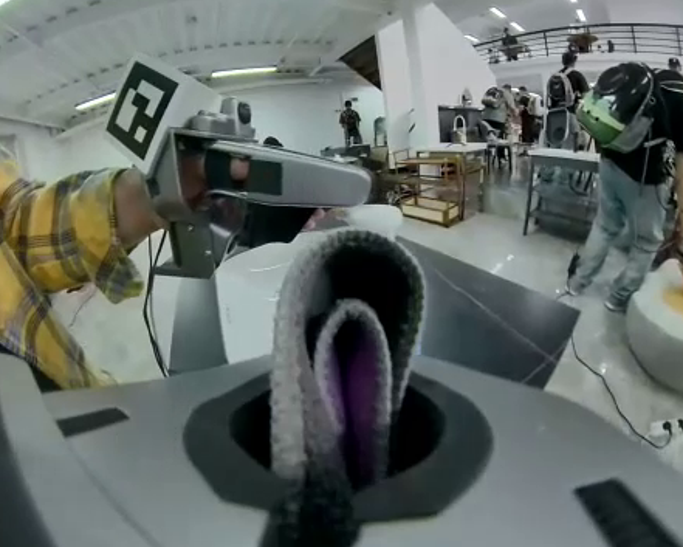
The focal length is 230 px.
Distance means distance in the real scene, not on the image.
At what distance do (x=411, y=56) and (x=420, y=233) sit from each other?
230.6 centimetres

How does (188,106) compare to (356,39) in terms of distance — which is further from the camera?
(356,39)

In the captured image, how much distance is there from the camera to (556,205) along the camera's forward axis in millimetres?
1717

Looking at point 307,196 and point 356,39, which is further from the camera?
point 356,39

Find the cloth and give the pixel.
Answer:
(346, 315)

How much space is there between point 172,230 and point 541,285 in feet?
6.226

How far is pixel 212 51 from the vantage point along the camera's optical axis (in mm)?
2468

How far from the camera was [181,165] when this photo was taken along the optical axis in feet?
0.383

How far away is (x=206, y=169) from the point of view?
0.422ft

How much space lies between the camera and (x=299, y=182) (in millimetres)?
128

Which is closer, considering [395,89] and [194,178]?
[194,178]

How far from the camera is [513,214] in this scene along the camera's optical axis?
7.218ft

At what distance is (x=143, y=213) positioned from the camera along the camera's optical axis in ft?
0.448

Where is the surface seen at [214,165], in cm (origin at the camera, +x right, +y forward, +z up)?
(-8.1, 12.7, 6.6)

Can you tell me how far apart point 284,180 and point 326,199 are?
0.027 m

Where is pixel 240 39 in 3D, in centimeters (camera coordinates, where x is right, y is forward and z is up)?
(-164.1, 239.9, 359.5)

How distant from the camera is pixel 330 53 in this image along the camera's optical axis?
3.238 m

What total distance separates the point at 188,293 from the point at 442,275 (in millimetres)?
493
